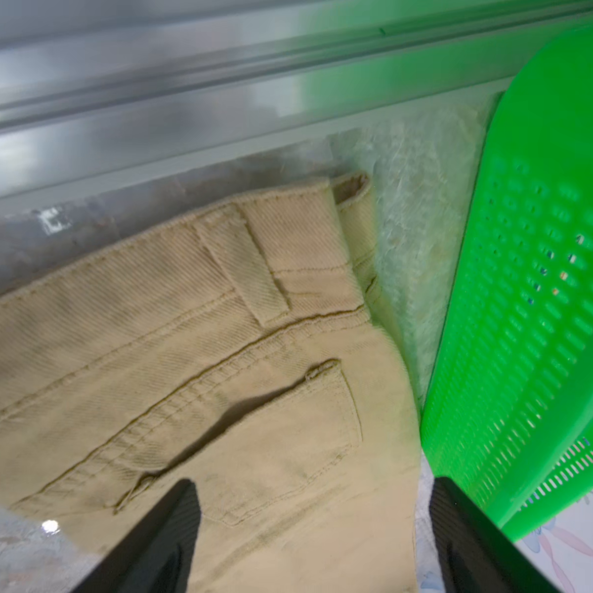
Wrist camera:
If the arm carries something sideways from the back pocket seen at <298, 436> to the waistband seen at <155, 287>, which direction does it move across the picture, right or left? Answer: left
For a person facing the camera, which one is on their left, the waistband seen at <155, 287> or the back pocket seen at <298, 436>? Answer: the back pocket
In a depth map from this camera where larger values mean farther, would the back pocket seen at <298, 436> have a smaller value than the waistband seen at <155, 287>? Answer: no
